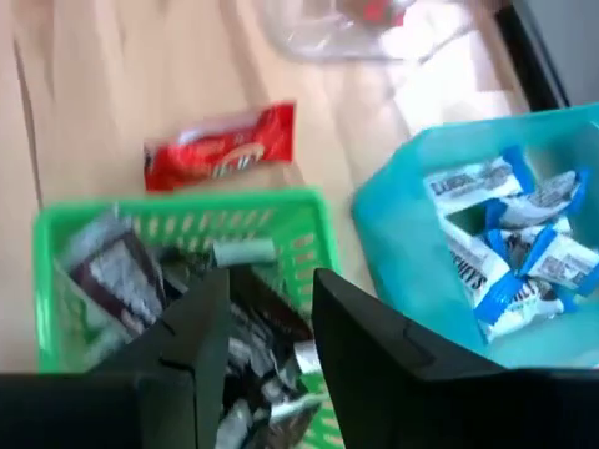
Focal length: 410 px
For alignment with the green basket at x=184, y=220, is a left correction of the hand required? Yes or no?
yes

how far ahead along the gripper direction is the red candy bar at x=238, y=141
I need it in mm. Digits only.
115

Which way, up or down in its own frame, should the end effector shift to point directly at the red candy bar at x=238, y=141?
up

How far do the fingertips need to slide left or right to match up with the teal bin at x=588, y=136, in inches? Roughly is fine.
right by 9

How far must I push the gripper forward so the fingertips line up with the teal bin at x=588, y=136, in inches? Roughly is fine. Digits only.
7

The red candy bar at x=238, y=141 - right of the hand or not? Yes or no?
no

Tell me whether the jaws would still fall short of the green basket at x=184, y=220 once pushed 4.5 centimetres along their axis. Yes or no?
yes

